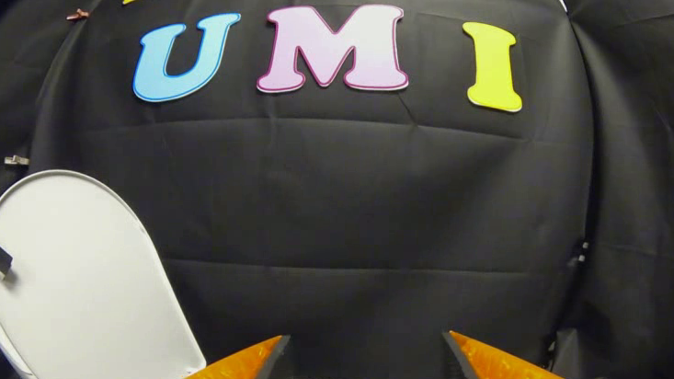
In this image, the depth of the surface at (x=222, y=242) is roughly 27.5 inches.
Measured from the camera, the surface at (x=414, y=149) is 27.4 inches away.
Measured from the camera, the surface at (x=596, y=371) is 19.1 inches away.
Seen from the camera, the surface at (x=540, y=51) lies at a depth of 26.8 inches.
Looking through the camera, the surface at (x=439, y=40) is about 27.2 inches away.
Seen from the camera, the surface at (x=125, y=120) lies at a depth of 27.5 inches.
